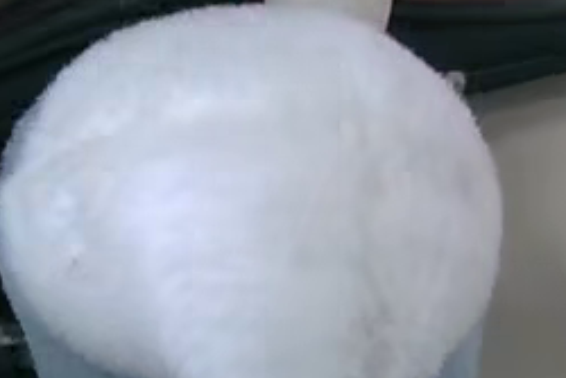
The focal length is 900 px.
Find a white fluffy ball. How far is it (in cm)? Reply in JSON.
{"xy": [250, 225], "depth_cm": 7.5}
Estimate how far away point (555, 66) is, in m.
0.18
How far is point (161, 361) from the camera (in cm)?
7.6
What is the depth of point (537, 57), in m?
0.18
